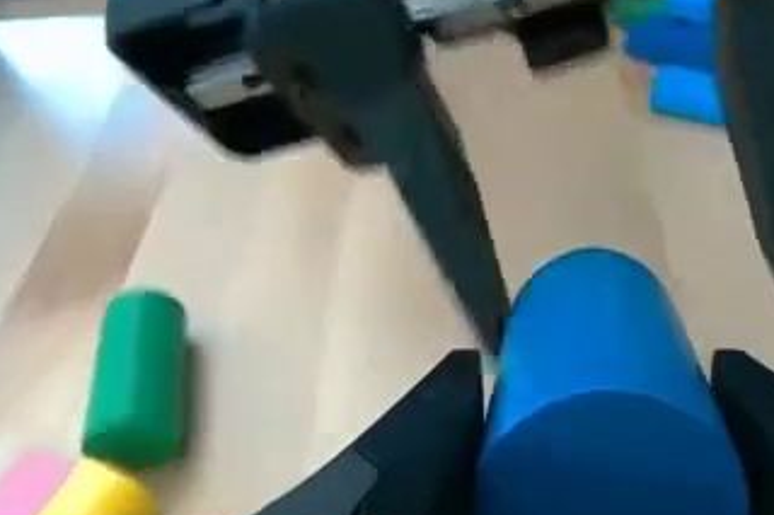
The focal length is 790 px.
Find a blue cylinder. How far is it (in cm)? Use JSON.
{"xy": [615, 506], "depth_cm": 7.7}
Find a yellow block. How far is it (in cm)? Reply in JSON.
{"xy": [102, 499], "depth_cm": 23.5}
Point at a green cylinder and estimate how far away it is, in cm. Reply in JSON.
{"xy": [136, 414], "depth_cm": 25.5}
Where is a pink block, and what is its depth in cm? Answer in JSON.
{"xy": [6, 506], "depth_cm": 24.9}
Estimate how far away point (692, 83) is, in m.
0.393
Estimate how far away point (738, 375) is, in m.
0.095
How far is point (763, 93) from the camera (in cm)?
14.7
